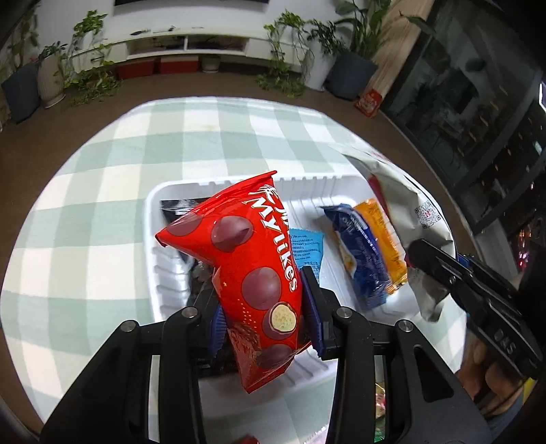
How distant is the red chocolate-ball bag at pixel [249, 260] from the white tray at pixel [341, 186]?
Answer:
0.213 m
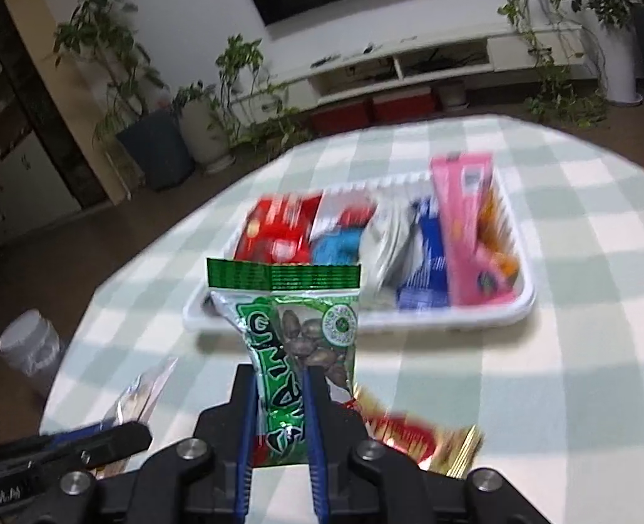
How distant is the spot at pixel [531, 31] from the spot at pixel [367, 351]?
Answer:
1.877 m
